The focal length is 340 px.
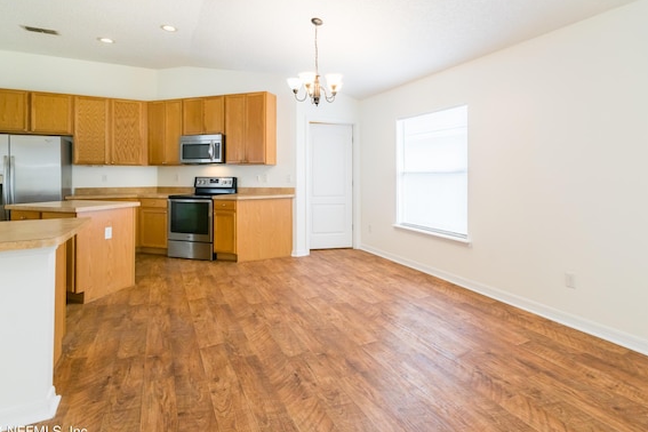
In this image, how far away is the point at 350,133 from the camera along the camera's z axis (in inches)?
224

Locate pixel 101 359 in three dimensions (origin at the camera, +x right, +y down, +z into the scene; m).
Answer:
(-1.42, 0.91, 2.21)

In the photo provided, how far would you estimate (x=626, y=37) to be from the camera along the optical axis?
2406mm

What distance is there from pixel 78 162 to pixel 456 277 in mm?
5290

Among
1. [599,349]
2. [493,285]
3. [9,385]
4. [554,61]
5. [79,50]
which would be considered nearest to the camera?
[9,385]

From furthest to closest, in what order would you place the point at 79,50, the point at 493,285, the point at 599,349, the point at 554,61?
the point at 79,50
the point at 493,285
the point at 554,61
the point at 599,349

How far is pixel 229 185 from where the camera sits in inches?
211

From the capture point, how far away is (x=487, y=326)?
2760 millimetres

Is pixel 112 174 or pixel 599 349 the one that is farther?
pixel 112 174

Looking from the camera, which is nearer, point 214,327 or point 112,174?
point 214,327

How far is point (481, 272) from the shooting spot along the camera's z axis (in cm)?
358

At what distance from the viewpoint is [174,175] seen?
5.57 metres

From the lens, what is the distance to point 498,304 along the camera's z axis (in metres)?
3.27

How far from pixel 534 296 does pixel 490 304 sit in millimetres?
375

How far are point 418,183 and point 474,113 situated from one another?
1.22 metres

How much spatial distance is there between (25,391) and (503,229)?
3.67m

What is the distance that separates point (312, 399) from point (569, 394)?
140 cm

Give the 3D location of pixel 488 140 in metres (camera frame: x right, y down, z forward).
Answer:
(1.68, -0.78, 3.47)

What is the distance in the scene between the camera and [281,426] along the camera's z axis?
1626 millimetres

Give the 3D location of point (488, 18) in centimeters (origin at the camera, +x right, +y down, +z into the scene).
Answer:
(137, -164, 279)

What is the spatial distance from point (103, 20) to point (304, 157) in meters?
2.88

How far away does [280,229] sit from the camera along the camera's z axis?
17.0 ft

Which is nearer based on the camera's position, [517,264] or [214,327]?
[214,327]
